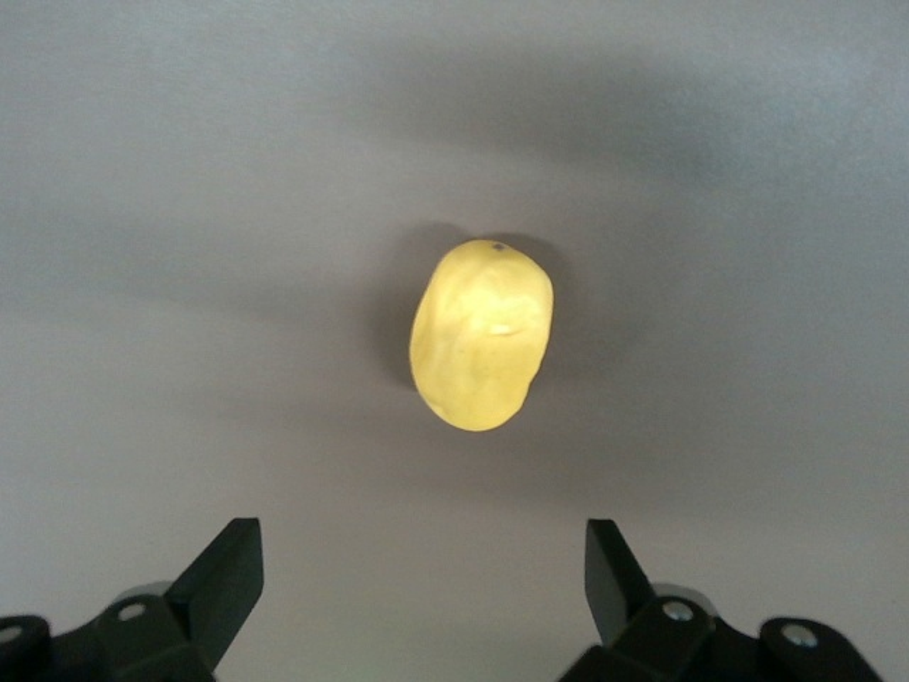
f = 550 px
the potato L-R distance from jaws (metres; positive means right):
0.02
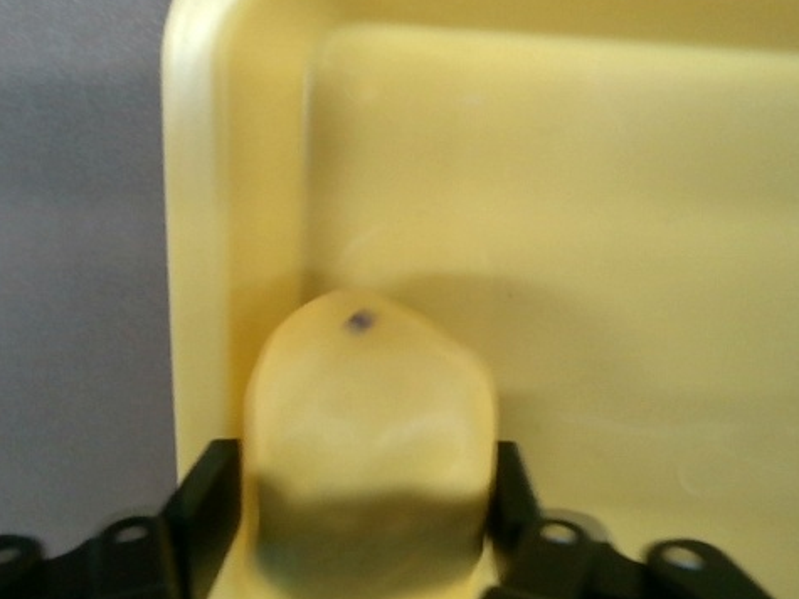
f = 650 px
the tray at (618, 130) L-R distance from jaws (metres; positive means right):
0.06
